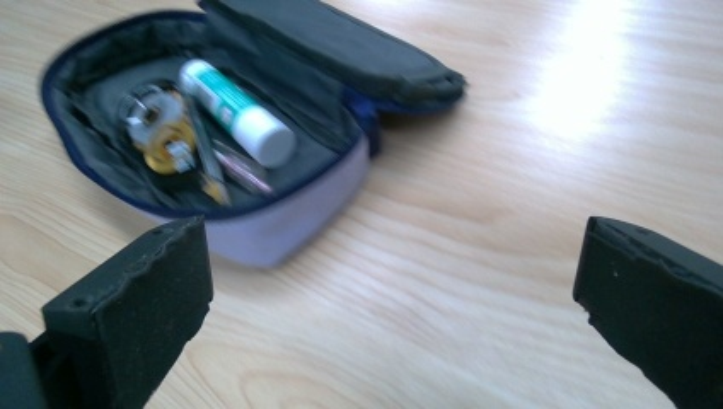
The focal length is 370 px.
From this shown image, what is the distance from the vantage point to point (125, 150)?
0.217m

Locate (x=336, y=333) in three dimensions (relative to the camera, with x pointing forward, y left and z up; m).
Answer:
(0.166, 0.010, -0.057)

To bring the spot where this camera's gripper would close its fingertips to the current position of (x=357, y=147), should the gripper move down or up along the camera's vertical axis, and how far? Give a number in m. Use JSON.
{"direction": "up", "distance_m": 0.037}

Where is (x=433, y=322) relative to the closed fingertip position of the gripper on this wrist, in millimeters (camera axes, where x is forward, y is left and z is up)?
(53, -24, -44)

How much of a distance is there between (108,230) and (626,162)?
0.968 ft

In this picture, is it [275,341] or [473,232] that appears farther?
[473,232]

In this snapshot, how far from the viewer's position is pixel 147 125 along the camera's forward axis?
0.212 metres

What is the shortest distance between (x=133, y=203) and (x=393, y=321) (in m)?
0.129

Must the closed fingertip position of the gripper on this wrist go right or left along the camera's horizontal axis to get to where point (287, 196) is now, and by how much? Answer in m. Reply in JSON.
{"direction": "left", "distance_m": 0.040}

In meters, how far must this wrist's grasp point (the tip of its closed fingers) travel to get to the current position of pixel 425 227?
0.085

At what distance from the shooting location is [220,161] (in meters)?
0.211

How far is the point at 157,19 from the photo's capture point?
26.7cm

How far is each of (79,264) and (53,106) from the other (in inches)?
3.78

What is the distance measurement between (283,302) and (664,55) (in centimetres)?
30.4

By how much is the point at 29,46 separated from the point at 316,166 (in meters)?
0.325

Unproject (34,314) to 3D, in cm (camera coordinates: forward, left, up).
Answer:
(18.2, 16.1, -5.4)

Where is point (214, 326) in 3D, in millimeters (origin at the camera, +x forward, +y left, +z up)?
(171, 68, -56)

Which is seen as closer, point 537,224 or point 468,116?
point 537,224

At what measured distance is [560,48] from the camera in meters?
0.273

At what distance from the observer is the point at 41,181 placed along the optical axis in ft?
0.771

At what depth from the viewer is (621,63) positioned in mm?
256

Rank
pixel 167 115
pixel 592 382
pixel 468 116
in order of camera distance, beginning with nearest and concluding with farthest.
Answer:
pixel 592 382 < pixel 167 115 < pixel 468 116

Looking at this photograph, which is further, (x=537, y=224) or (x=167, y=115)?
(x=167, y=115)

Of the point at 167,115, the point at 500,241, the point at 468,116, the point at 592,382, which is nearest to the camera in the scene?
the point at 592,382

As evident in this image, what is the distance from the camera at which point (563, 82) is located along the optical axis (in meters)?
0.250

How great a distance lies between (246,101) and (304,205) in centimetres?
8.4

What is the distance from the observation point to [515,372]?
5.93 inches
